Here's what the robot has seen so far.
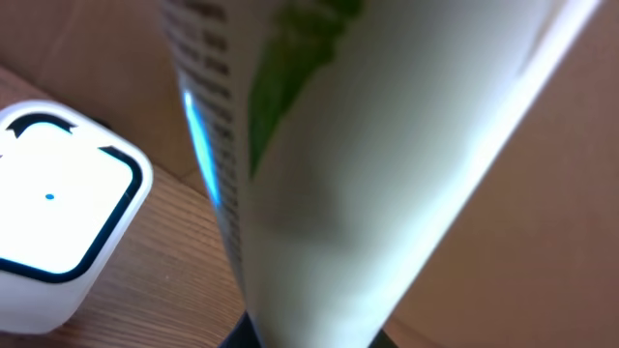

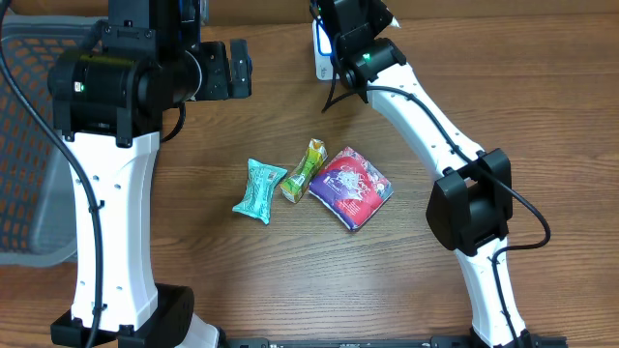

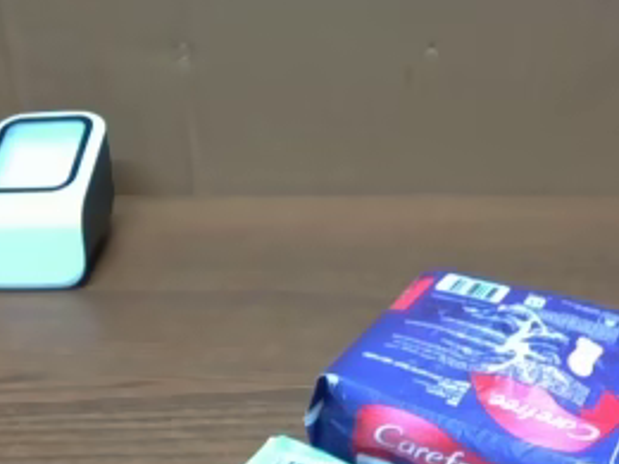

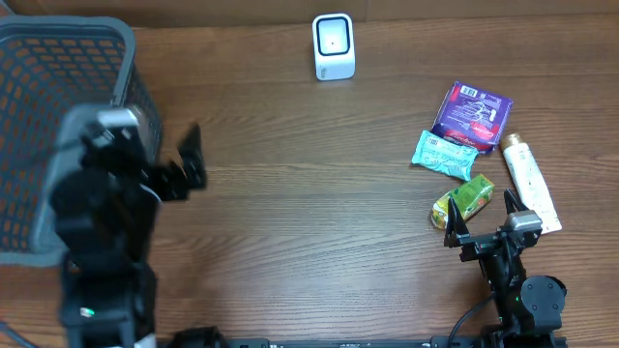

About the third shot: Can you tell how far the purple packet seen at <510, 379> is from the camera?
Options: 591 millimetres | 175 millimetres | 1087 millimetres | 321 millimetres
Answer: 321 millimetres
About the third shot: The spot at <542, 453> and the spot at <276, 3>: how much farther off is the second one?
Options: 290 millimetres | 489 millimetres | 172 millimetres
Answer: 290 millimetres
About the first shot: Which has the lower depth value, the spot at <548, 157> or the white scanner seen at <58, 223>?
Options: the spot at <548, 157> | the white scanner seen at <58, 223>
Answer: the white scanner seen at <58, 223>
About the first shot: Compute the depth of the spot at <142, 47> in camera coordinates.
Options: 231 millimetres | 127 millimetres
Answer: 231 millimetres
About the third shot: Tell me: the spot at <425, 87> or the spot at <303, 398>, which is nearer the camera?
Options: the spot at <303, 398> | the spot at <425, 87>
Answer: the spot at <303, 398>
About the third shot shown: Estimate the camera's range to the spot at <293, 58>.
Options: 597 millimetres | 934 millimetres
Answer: 597 millimetres
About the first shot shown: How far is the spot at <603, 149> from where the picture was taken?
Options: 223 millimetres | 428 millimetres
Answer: 223 millimetres
